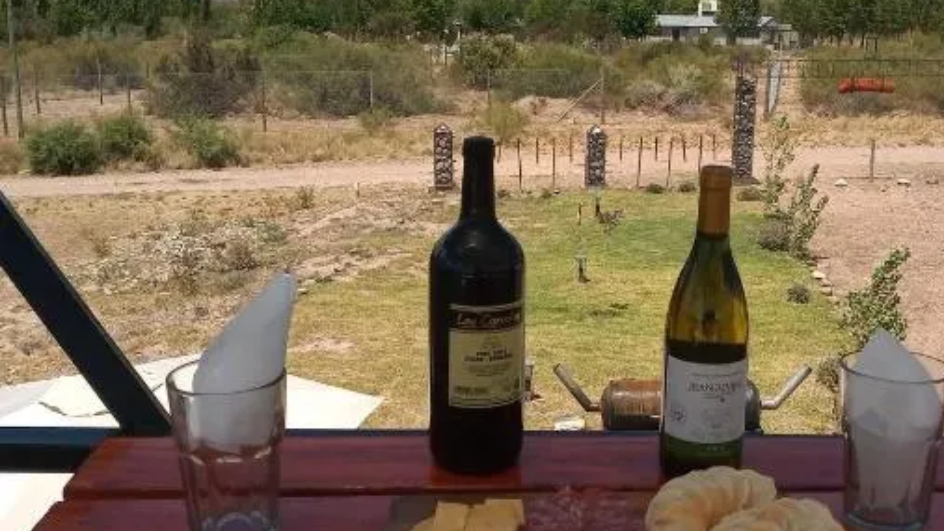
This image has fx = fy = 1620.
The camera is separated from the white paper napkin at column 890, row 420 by 1.4 meters.
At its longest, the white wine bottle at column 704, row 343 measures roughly 0.3 meters.
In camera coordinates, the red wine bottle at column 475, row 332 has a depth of 1.5 meters.
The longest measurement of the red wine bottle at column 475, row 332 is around 0.3 meters.
